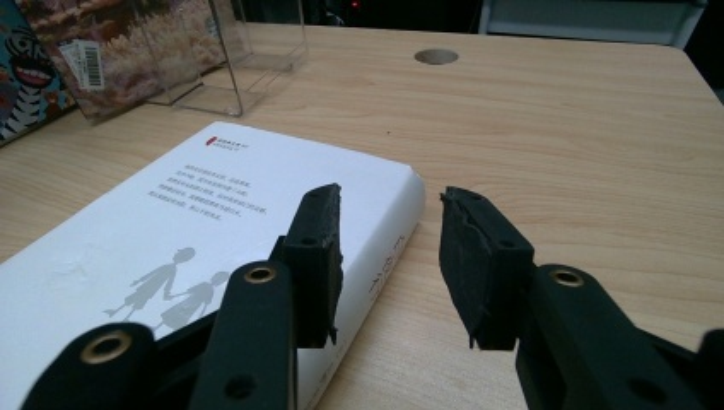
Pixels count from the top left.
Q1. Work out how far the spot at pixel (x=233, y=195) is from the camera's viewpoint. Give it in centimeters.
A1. 18.9 cm.

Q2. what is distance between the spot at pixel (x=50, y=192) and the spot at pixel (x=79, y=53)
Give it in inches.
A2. 4.9 in.

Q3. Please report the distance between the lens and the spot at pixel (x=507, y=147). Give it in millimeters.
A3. 276 mm.

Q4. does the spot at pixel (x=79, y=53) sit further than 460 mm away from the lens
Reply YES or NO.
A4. NO.

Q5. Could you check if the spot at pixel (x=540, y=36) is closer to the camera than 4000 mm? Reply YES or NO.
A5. YES.

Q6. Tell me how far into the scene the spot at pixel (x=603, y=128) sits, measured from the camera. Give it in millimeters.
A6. 289 mm.

